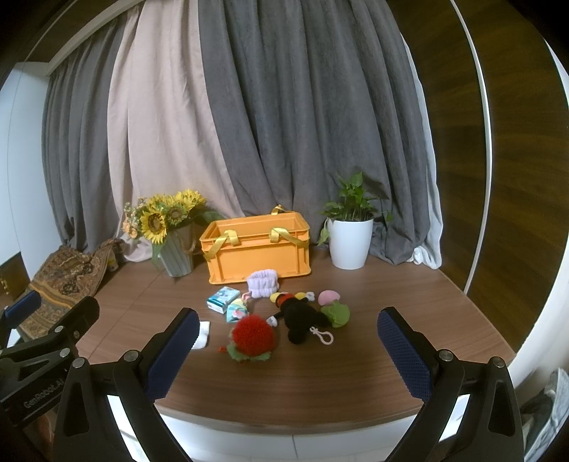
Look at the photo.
Pulled directly away from the camera, would the white potted plant lead the way ahead of the red fuzzy strawberry toy? yes
When the lilac headband is spotted before the white potted plant during a straight side-to-side glance across the photo, toward which side, right or left, is the glance moving? right
When passing the white potted plant over to the tissue pack, does the object travel rightward in the photo? no
